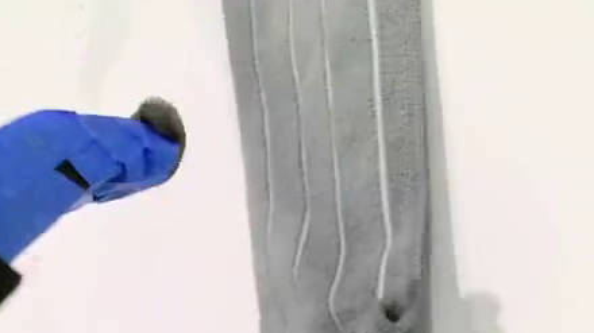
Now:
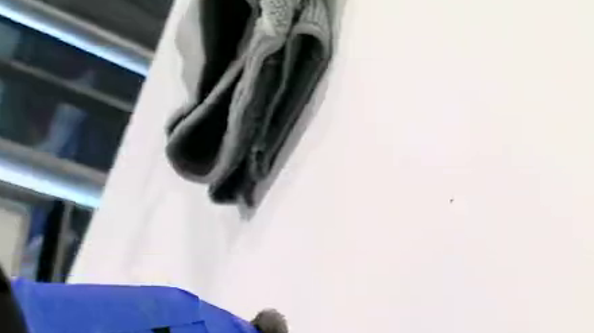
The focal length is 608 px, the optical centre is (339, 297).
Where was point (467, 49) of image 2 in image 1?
out of view
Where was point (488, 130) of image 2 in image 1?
out of view
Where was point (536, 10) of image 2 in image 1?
out of view
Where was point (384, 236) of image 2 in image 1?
out of view
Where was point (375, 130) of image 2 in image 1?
out of view
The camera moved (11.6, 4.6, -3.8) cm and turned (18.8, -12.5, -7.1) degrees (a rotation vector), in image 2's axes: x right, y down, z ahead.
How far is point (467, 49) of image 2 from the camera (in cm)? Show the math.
Match in image 1: out of view, so can't triangulate
Depth ≈ 15.2 cm
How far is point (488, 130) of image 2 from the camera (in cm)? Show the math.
Match in image 1: out of view, so can't triangulate
Depth ≈ 13.9 cm
